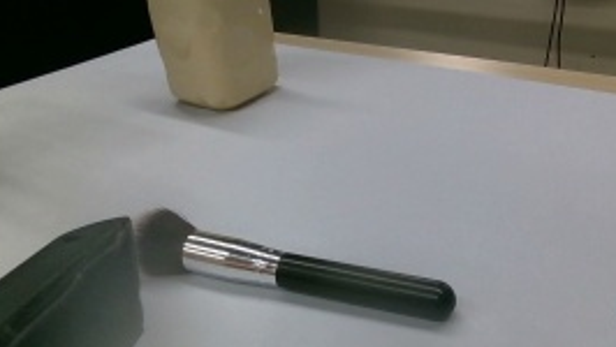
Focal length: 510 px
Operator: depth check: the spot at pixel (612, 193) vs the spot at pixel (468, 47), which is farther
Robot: the spot at pixel (468, 47)
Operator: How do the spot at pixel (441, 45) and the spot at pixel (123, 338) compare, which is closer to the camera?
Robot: the spot at pixel (123, 338)
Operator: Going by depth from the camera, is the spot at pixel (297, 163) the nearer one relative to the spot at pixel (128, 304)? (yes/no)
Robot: no
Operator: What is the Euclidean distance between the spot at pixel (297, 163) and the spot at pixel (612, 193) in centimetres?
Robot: 19.5 centimetres
